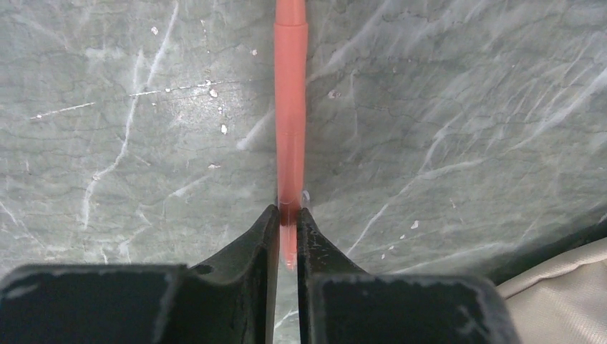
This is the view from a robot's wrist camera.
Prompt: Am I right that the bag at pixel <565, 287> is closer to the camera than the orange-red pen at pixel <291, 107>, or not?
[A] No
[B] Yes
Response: A

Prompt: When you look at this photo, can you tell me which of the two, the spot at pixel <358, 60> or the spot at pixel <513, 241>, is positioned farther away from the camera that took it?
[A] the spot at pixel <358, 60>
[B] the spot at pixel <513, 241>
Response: B

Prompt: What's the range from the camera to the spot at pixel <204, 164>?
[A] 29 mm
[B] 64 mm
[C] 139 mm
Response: C

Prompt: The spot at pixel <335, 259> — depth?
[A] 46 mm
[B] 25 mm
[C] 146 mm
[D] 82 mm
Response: D

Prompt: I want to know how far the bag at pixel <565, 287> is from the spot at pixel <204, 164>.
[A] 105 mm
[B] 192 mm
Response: B

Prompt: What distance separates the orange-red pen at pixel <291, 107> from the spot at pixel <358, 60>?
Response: 29 mm.

